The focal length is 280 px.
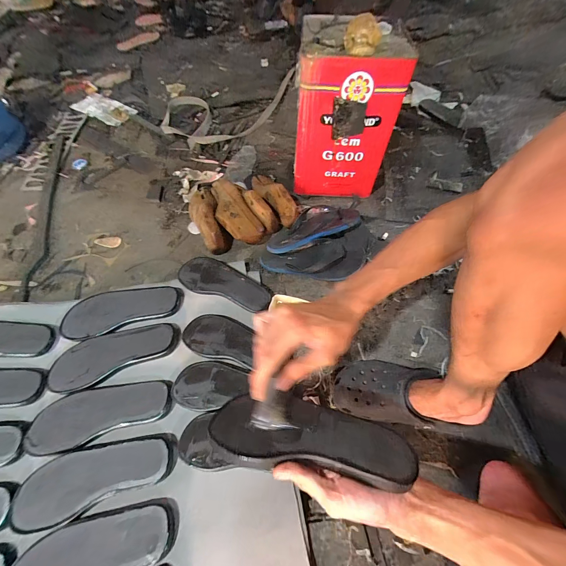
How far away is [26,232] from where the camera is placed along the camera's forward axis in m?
0.804

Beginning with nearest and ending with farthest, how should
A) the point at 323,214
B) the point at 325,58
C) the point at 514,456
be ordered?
the point at 514,456 < the point at 325,58 < the point at 323,214

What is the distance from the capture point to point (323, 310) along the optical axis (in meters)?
0.329

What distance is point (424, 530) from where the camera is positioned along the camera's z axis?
27.2 cm

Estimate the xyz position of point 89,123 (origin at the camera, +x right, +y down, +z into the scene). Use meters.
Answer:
(-0.762, -0.631, 1.090)

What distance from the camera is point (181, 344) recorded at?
0.582 m

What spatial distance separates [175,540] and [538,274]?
57.3 cm

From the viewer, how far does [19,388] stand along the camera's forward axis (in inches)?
21.47

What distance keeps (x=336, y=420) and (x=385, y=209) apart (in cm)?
64.3

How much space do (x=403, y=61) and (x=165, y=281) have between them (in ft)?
2.292

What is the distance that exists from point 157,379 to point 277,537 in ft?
1.135

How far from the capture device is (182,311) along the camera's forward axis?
64.4cm

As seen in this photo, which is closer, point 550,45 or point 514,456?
point 514,456

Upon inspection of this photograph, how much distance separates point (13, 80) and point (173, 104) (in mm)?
810

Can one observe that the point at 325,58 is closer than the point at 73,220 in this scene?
Yes

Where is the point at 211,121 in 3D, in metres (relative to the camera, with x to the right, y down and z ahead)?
(-0.273, -0.616, 1.055)

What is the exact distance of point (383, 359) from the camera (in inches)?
22.43

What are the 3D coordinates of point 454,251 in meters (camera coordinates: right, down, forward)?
(0.241, -0.044, 0.387)

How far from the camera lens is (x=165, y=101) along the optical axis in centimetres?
112.2

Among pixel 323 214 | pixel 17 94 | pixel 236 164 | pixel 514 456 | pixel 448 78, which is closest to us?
pixel 514 456

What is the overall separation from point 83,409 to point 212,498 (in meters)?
0.297

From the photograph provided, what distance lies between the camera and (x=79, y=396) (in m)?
0.538

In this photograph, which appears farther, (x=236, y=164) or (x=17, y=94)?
(x=17, y=94)
